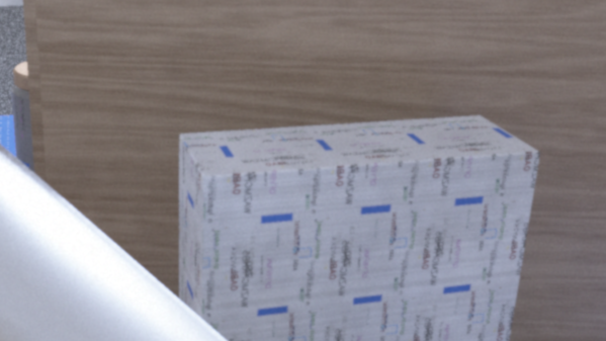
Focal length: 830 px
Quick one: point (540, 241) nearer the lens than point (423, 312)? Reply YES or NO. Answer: NO
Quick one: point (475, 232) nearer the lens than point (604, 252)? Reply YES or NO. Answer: YES
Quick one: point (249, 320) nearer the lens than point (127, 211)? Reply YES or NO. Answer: YES
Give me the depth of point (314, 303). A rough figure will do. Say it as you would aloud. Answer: Four hundred twenty-one millimetres
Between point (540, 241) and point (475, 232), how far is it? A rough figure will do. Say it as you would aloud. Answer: One hundred thirty-seven millimetres
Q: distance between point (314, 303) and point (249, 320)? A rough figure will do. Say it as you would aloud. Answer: Thirty-four millimetres
